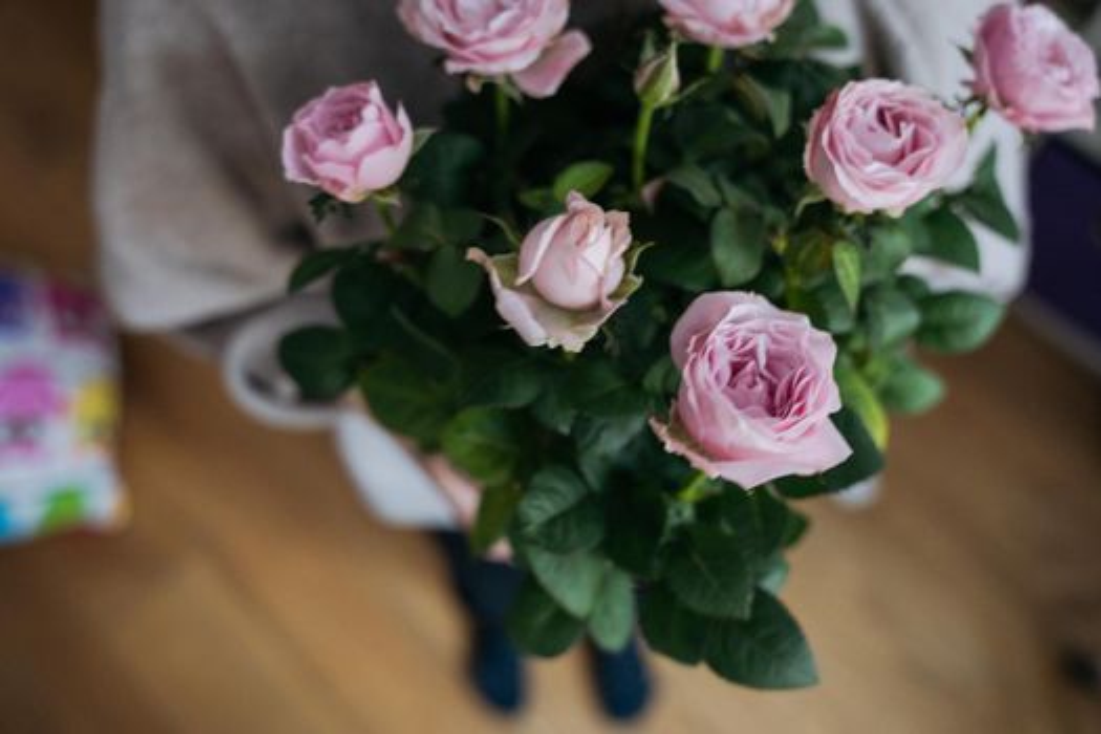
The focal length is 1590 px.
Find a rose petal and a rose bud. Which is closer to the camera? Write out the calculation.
Rose petal: at (552, 66), depth ≈ 48.9 cm
Rose bud: at (753, 393), depth ≈ 42.7 cm
Depths: 42.7 < 48.9
Answer: rose bud
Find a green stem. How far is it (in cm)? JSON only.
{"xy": [642, 145], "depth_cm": 51.3}
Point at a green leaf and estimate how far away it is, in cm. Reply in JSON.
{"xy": [846, 470], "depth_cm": 47.2}
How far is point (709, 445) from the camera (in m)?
0.429
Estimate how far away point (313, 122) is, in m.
0.474
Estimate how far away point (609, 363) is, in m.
0.489
